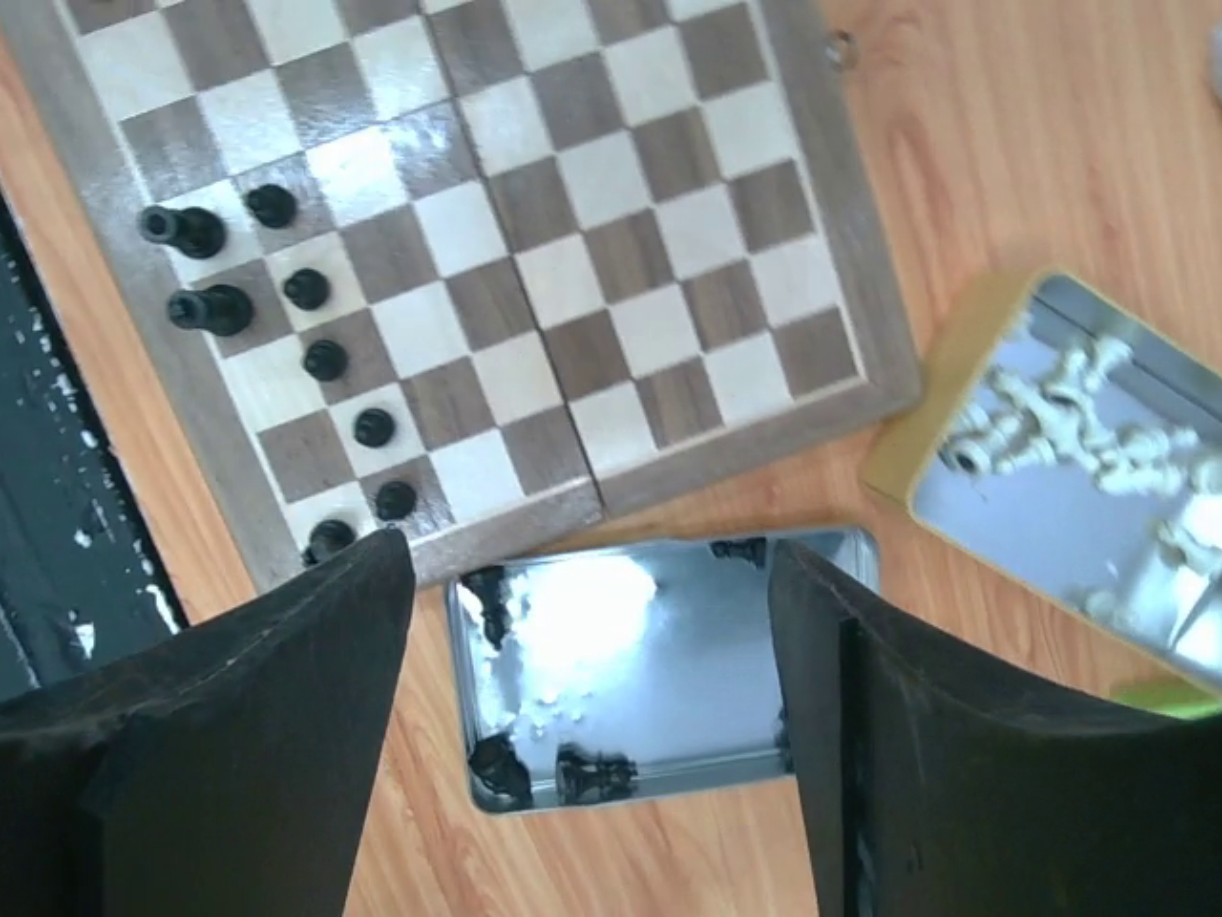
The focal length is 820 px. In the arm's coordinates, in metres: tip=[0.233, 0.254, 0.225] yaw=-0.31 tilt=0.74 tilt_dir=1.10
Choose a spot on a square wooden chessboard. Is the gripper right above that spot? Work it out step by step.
Square wooden chessboard: at (585, 230)
Where the gripper would land: (548, 430)
Error right in the image: about 0.017 m
Error up in the image: about 0.079 m
Image right, in the arm's axes = (cos(yaw), sin(yaw)) = (cos(-0.31), sin(-0.31)) = (0.952, -0.305)
Image up, in the arm's axes = (-sin(yaw), cos(yaw)) = (0.305, 0.952)
Move = error right * image right + error up * image up = 0.017 * (0.952, -0.305) + 0.079 * (0.305, 0.952) = (0.040, 0.070) m
New position = tip + move = (0.233, 0.254) + (0.040, 0.070) = (0.273, 0.324) m
Distance to move = sqrt(0.040^2 + 0.070^2) = 0.081 m
Lined up (within 0.02 m)? 0.081 >= 0.02, so no
